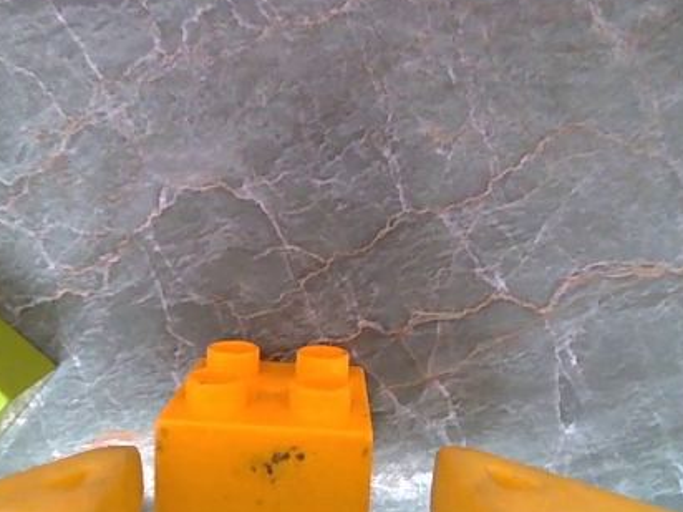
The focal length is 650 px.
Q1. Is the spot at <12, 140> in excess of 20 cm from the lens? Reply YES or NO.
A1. NO.

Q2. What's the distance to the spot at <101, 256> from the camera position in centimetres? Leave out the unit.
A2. 12.1

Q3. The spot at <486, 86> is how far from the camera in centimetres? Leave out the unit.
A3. 11.7

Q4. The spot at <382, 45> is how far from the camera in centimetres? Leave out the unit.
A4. 11.6

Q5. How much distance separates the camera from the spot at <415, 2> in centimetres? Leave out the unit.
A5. 11.5

